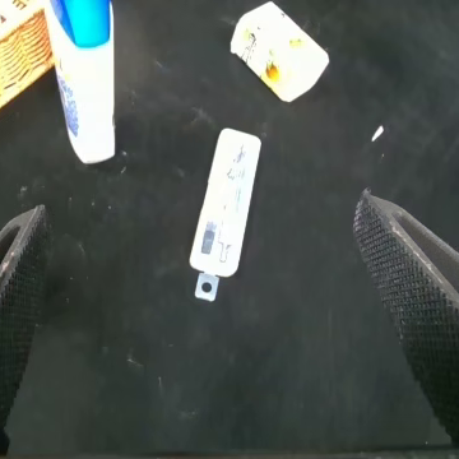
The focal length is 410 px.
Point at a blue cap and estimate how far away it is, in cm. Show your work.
Pixel: (91, 36)
Edges: (61, 23), (110, 23)
Size in the image = 110 - 61 = 49 px
Actual size ≈ 2.5 cm
Distance = focal length × actual size / size in the image = 410 × 2.5 / 49 = 20.9 cm
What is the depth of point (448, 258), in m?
0.090
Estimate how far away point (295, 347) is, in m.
0.296
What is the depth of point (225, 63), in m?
0.392
